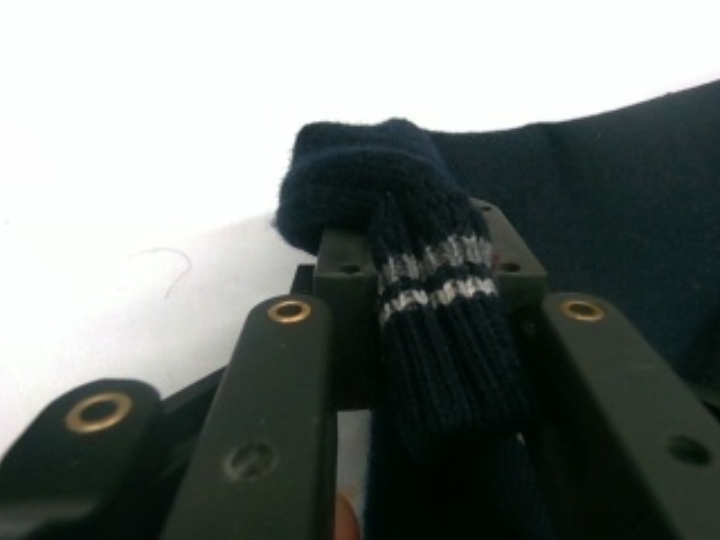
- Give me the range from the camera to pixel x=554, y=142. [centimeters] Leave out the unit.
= 16.7
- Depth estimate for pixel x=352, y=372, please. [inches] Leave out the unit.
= 3.4
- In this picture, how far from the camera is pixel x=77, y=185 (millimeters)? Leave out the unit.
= 147
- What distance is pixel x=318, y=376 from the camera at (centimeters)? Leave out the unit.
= 6.2
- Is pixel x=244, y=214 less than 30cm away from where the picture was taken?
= Yep.
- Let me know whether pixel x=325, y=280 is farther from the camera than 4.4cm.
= Yep.
